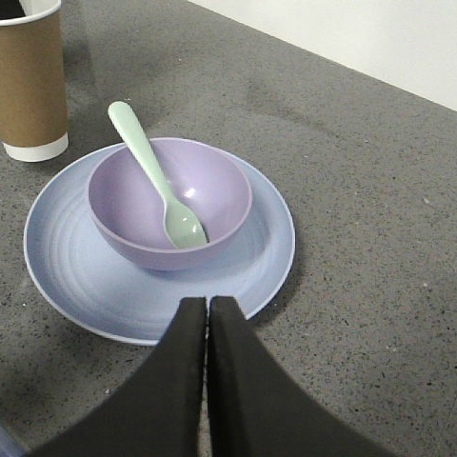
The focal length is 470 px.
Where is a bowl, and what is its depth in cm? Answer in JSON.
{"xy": [207, 180], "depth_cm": 43.2}
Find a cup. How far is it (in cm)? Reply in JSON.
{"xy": [12, 54], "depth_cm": 35.5}
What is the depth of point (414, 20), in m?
0.57
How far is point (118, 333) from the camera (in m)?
0.32
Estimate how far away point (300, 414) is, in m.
0.07
